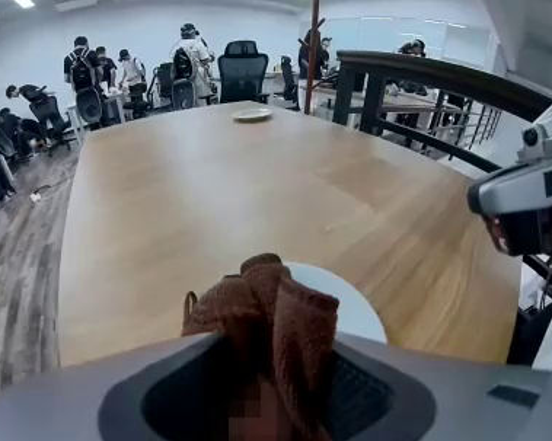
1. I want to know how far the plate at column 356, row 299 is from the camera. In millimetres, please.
approximately 178 millimetres
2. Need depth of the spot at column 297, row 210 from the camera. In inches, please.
approximately 11.6 inches
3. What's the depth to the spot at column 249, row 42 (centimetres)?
approximately 162.2 centimetres
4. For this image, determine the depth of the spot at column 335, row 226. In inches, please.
approximately 10.7 inches
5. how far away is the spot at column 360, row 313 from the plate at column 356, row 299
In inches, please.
approximately 0.5 inches
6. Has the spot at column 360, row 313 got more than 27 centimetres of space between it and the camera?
nope
